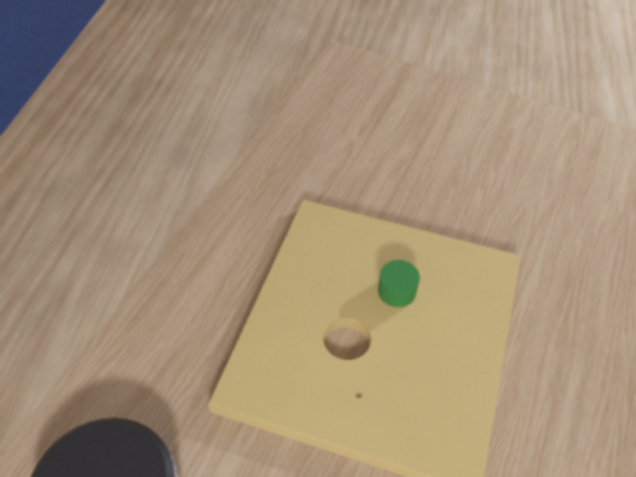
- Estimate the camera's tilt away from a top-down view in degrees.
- Approx. 39°
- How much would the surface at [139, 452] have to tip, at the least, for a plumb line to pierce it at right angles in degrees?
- Approx. 0°
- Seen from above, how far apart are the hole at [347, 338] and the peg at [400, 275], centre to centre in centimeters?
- Approx. 5.6 centimetres
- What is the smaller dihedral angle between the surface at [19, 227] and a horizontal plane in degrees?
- Approx. 0°
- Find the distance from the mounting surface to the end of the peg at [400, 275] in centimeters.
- Approx. 2.0 centimetres
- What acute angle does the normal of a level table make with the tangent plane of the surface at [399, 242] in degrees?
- Approx. 90°
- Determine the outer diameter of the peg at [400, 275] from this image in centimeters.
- Approx. 2.9 centimetres
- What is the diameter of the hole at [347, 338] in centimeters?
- Approx. 3.4 centimetres
